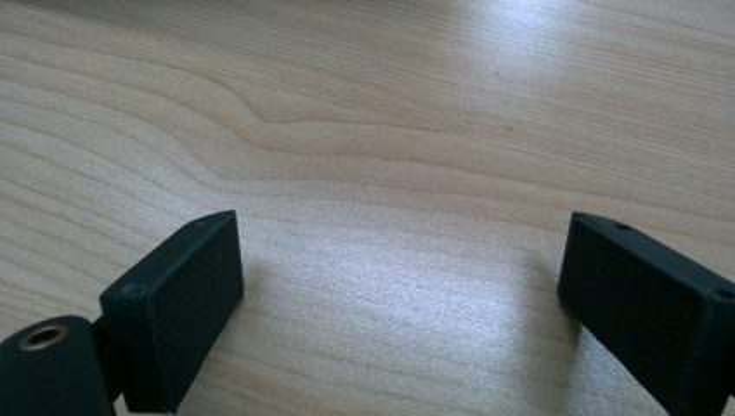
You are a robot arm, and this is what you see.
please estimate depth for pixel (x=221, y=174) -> 0.118 m
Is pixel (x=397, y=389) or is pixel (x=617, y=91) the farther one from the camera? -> pixel (x=617, y=91)
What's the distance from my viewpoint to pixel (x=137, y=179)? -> 0.117 m
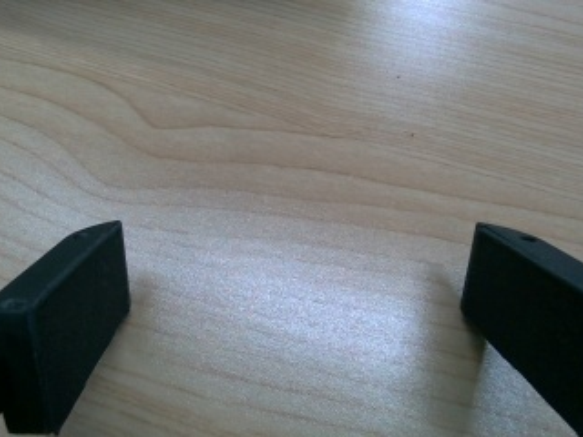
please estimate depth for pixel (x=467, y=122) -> 0.134 m
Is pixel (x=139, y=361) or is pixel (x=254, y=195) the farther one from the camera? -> pixel (x=254, y=195)
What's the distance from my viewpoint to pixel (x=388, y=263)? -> 0.109 m
